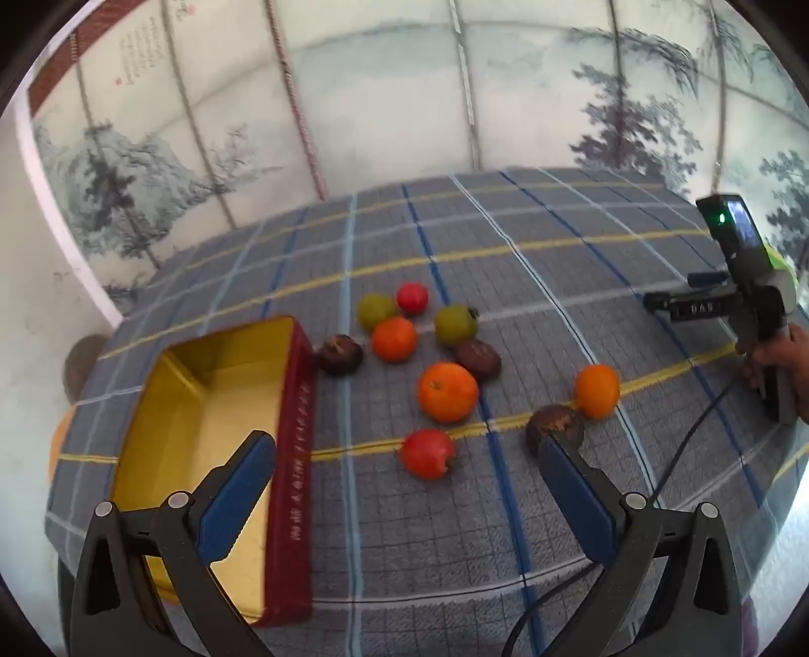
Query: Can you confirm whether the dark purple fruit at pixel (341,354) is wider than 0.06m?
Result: No
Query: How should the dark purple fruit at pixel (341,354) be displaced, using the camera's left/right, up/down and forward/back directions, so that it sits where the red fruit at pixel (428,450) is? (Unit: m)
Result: Right 0.066m; down 0.054m; back 0.074m
